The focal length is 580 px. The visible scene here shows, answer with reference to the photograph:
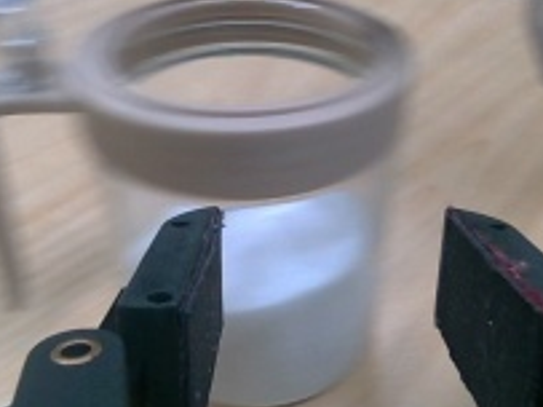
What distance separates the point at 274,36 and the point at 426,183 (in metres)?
0.117

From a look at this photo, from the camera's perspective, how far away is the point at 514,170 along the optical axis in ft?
0.852

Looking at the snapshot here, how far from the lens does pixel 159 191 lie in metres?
0.119

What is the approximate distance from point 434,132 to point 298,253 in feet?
0.556

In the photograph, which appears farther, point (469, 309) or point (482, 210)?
point (482, 210)

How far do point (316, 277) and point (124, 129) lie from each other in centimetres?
6.0

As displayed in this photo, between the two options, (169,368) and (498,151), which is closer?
(169,368)

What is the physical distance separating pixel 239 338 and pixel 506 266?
83mm

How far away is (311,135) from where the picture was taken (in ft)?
0.365

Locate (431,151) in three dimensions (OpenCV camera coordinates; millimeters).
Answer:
(75, -24, 272)

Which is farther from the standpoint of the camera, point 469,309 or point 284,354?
point 284,354

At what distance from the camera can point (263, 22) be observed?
0.535 ft

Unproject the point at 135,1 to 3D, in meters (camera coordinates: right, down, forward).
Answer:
(-0.103, -0.151, 0.441)

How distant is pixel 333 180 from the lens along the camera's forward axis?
119 millimetres

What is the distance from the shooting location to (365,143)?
4.72 inches

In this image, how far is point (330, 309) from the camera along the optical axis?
15.1cm

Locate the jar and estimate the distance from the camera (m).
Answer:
(250, 188), 0.114 m

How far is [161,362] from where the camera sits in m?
0.071
